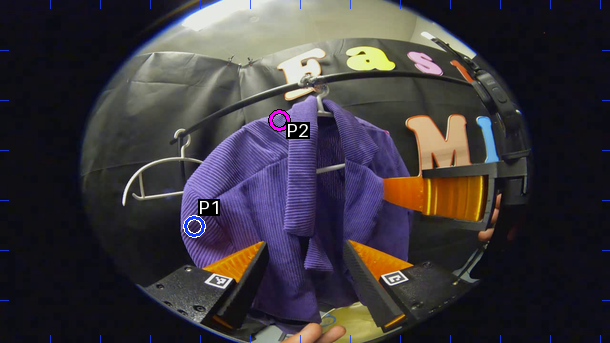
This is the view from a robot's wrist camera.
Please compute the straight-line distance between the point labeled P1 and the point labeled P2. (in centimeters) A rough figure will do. 16 centimetres
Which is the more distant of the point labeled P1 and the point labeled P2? The point labeled P2
